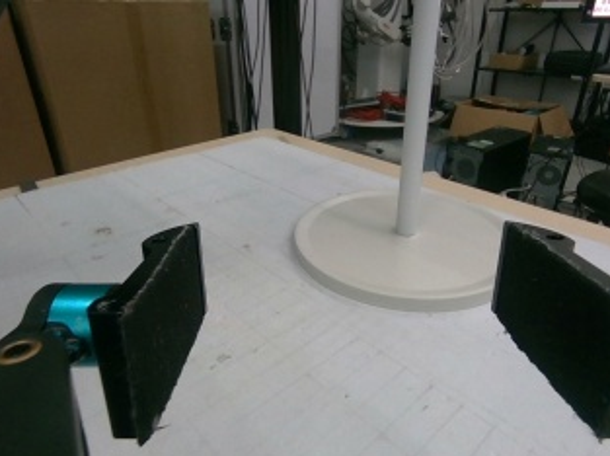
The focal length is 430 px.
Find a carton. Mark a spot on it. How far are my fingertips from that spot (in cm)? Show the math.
Where the fingertips would meet: at (340, 257), depth ≈ 11.2 cm
Carton: at (121, 53), depth ≈ 175.0 cm
Forward = object depth - fingertip depth = 175.0 - 11.2 = 163.8 cm
Right of the fingertips ≈ -77.7 cm
Down from the fingertips ≈ -75.2 cm
Total distance = √(forward² + right² + down²) = √(163.8² + (-77.7)² + (-75.2)²) = 196.3 cm
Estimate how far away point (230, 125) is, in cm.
233.3
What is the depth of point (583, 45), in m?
2.699
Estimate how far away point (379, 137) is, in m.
3.007
